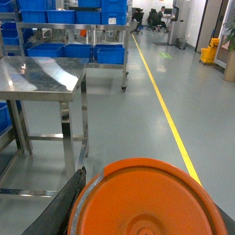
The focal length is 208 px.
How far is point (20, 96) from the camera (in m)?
0.81
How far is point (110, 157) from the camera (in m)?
1.72
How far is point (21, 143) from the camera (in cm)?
162.6
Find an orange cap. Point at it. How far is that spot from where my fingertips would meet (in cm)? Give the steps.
Where the fingertips would meet: at (123, 174), depth ≈ 10.1 cm
Orange cap: at (148, 206), depth ≈ 6.4 cm
Ahead = object depth - fingertip depth = 6.4 - 10.1 = -3.7 cm
Right of the fingertips ≈ 0.4 cm
Down from the fingertips ≈ 0.2 cm
Distance = √(ahead² + right² + down²) = √((-3.7)² + 0.4² + 0.2²) = 3.7 cm
